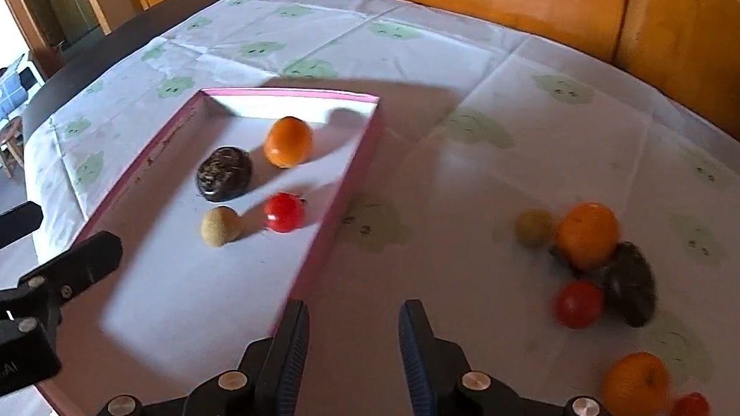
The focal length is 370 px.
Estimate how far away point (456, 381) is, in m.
0.080
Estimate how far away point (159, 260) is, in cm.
24.3
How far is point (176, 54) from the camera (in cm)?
48.5
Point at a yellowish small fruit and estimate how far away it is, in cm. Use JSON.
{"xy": [221, 226], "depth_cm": 22.8}
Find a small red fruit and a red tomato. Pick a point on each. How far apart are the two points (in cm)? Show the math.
Small red fruit: at (285, 210), depth ≈ 22.9 cm
Red tomato: at (578, 306), depth ≈ 17.1 cm
Gap in the image plane ≈ 17.2 cm
Depth gap = 22.9 - 17.1 = 5.8 cm
Straight-line distance = √(gap in the image plane² + depth gap²) = √(17.2² + 5.8²) = 18.2 cm
